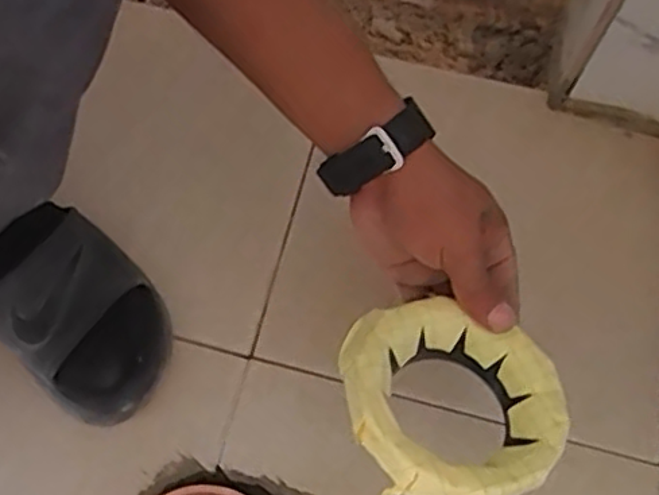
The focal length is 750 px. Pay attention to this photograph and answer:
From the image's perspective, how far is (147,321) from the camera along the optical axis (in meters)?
0.527

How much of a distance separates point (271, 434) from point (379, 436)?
147 millimetres

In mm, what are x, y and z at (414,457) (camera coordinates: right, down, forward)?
(44, 109, 392)

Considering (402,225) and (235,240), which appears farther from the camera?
(235,240)

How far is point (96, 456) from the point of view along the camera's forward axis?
19.92 inches

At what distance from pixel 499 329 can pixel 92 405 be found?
0.270m

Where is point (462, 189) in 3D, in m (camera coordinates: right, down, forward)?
(0.075, -0.033, 0.435)

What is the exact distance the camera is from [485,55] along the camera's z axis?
714 millimetres

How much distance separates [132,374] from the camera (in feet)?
1.679

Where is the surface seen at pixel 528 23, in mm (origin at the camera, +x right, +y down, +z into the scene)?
(184, -207, 720)

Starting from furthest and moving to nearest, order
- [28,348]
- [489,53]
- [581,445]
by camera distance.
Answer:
[489,53] > [581,445] > [28,348]

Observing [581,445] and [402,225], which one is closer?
[402,225]

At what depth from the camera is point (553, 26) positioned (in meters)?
0.712

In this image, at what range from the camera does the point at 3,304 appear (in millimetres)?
489

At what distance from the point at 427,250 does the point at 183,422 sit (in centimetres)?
21.6

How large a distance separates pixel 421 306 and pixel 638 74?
296mm

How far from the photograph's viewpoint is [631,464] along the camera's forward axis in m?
0.533

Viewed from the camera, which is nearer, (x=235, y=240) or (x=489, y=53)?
(x=235, y=240)

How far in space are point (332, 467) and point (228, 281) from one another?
6.29 inches

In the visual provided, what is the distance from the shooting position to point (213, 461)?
513 mm

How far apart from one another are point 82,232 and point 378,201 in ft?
0.754

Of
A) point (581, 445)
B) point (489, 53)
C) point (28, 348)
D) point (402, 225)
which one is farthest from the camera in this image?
point (489, 53)

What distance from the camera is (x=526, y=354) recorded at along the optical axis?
1.459 feet
